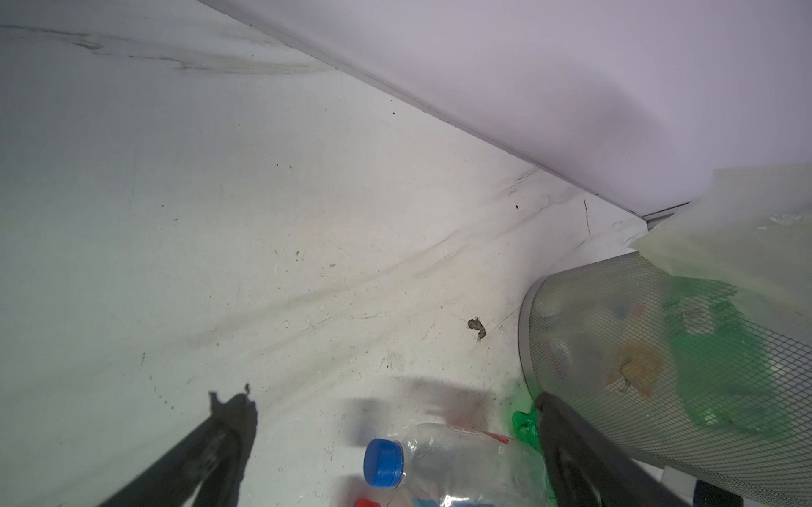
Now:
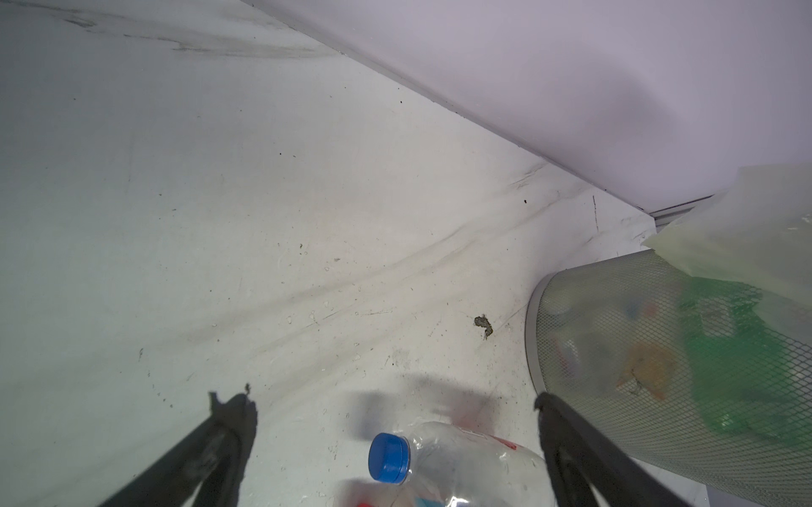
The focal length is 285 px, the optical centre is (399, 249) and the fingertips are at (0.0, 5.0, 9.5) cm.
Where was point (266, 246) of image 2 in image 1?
[264, 253]
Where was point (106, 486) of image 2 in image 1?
[109, 485]
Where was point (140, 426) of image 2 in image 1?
[142, 427]
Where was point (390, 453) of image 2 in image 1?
[384, 458]
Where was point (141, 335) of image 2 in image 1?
[143, 340]
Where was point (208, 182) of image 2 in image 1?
[207, 193]
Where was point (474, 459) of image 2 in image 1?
[468, 458]
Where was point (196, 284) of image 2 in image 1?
[196, 290]
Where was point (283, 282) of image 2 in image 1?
[281, 288]
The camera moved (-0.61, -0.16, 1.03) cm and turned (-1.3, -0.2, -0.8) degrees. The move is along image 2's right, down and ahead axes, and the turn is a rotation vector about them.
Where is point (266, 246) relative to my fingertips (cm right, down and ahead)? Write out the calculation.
Match in image 1: (264, 253)
Lens distortion: small
Corrected for the turn = (264, 253) rotated by (1.3, 0.2, 0.8) degrees = (265, 245)
Parallax in x = 265 − 266 = -1 px, too small to triangulate
Depth ≈ 24.3 cm
Right of the camera = (x − centre x) × depth / focal length = (266 − 399) × 24.3 / 285 = -11.3 cm
Down from the camera = (y − centre y) × depth / focal length = (246 − 249) × 24.3 / 285 = -0.3 cm
From the fingertips = (right, down, depth) − fingertips = (-11.3, -0.3, 24.3) − (0.0, 5.0, 9.5) = (-11.3, -5.3, 14.8) cm
Is that point where the fingertips would close? no
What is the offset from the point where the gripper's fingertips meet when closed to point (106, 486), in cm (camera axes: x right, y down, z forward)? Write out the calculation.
Match in image 1: (109, 485)
Lens distortion: small
Corrected for the turn = (109, 485) rotated by (1.3, 0.2, 0.8) degrees = (113, 470)
Parallax in y = 470 − 486 = -16 px
Pixels from centre = 470 − 249 = 221 px
Depth = (focal length × move down − pixels from centre × move ahead) / parallax = (285 × (-0.16) − 221 × 1.03) / (-16) = (-45.6 − 227.63) / (-16) = -273.23 / (-16) = 17.1 cm
Right of the camera ≈ -17.6 cm
Down from the camera ≈ 13.4 cm
From the fingertips = (right, down, depth) − fingertips = (-17.6, 13.4, 17.1) − (0.0, 5.0, 9.5) = (-17.6, 8.4, 7.6) cm
Is that point where the fingertips would close? no
